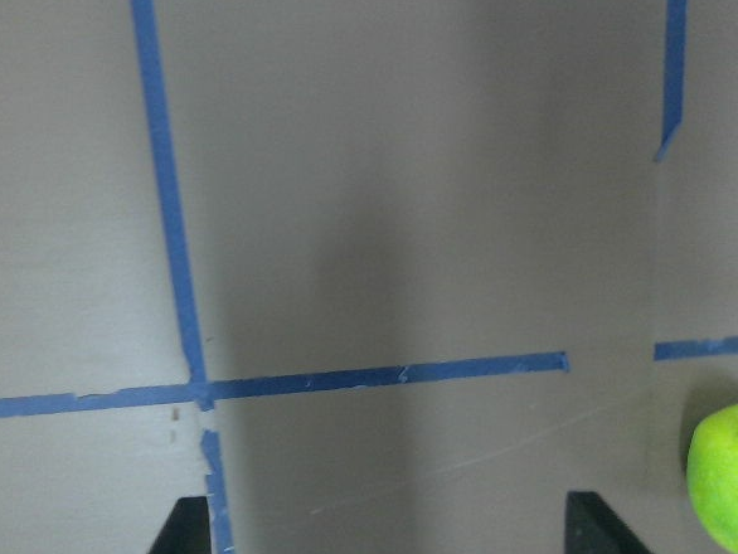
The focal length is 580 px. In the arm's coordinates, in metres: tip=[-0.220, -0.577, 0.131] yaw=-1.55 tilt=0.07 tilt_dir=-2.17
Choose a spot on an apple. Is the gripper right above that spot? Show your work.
Apple: at (720, 476)
Going straight down, the gripper lands at: (348, 366)
Error right in the picture ≈ 0.181 m
Error up in the picture ≈ -0.053 m
Picture right, in the arm's axes = (cos(yaw), sin(yaw)) = (cos(-1.55), sin(-1.55)) = (0.021, -1.000)
Picture up, in the arm's axes = (-sin(yaw), cos(yaw)) = (1.000, 0.021)
Move = error right × picture right + error up × picture up = 0.181 × (0.021, -1.000) + (-0.053) × (1.000, 0.021) = (-0.049, -0.182) m
Goal = tip + move = (-0.220, -0.577) + (-0.049, -0.182) = (-0.269, -0.759) m
Length of the move = √((-0.049)² + (-0.182)²) = 0.188 m
Lined up (within 0.02 m)? 0.188 ≥ 0.02, so no
